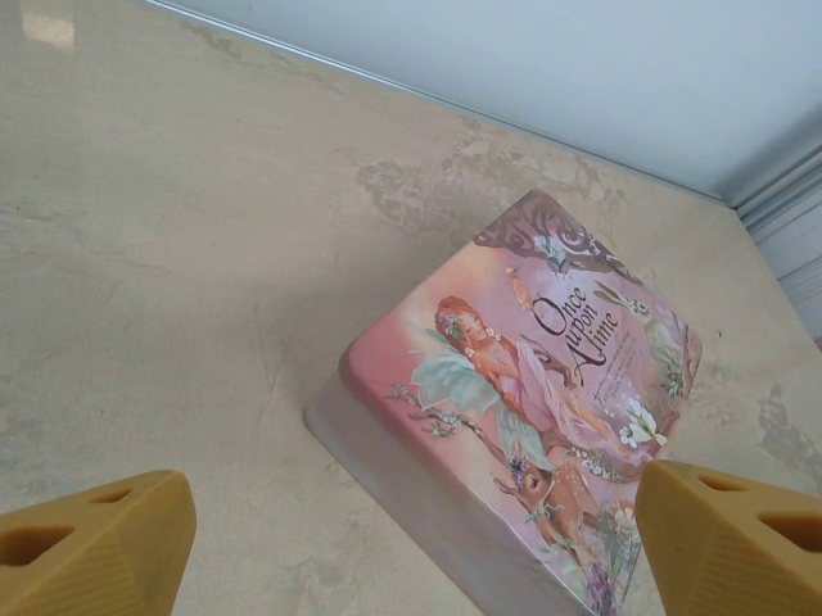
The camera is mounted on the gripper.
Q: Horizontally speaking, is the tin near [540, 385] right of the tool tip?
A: Yes
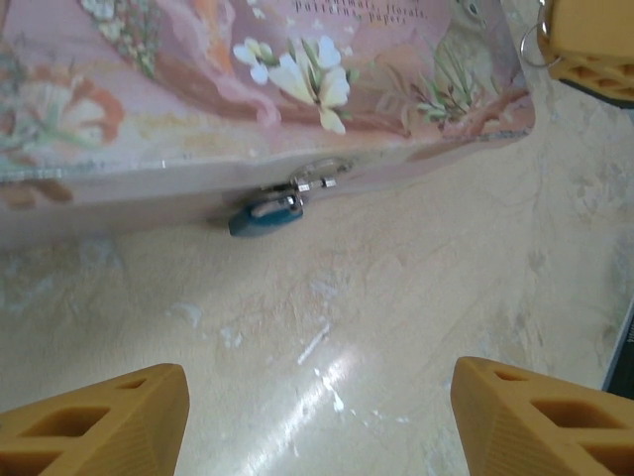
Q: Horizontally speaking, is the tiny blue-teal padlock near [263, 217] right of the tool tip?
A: No
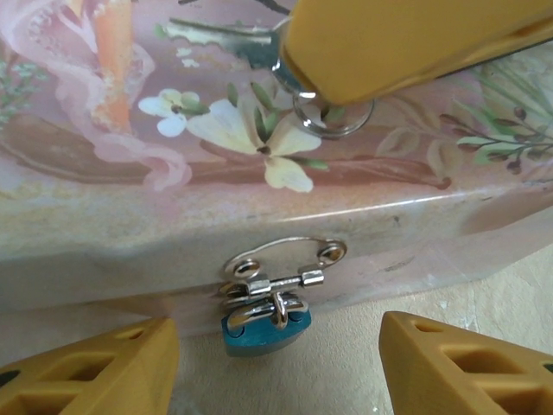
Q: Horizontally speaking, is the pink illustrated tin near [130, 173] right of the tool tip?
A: No
